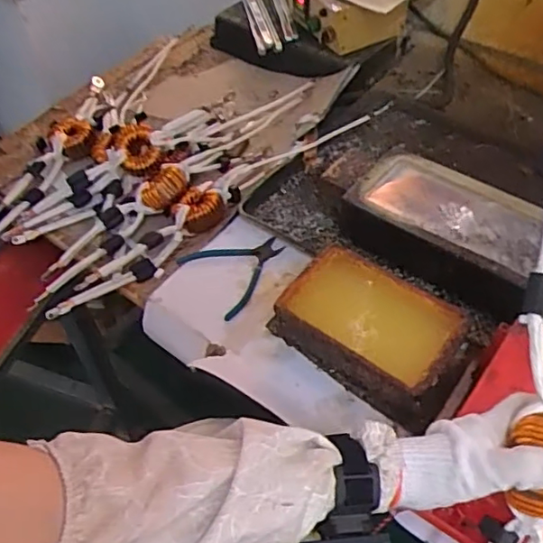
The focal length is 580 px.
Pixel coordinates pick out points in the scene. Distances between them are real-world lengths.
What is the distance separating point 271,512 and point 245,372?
1.064 ft

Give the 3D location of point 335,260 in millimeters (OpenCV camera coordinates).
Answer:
(83, -15, 754)

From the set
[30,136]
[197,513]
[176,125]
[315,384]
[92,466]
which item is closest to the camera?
[92,466]

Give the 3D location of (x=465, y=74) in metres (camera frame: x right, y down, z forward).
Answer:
(0.384, -0.389, 1.145)

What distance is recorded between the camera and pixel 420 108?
104.6 cm

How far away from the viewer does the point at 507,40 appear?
1.109 m

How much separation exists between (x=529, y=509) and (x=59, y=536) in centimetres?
33.3

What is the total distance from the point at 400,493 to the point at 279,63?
91.6cm

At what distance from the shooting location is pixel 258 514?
0.383 metres

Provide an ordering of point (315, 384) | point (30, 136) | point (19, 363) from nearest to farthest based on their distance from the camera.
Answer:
point (315, 384) → point (30, 136) → point (19, 363)

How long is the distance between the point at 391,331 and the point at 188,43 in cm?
82.4

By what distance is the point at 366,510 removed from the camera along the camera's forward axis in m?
0.435

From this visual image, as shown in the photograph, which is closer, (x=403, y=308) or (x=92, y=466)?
(x=92, y=466)

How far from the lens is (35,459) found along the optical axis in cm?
33.7

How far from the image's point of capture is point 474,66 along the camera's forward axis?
45.35 inches

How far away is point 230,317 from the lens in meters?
0.759

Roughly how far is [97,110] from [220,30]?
13.36 inches

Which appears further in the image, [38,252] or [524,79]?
[524,79]

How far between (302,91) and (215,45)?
294 millimetres

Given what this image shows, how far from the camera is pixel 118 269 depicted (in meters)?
0.822

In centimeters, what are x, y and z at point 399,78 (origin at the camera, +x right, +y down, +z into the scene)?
(25.7, -38.7, 116.7)

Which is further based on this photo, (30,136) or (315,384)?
(30,136)

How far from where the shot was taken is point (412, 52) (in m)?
1.222
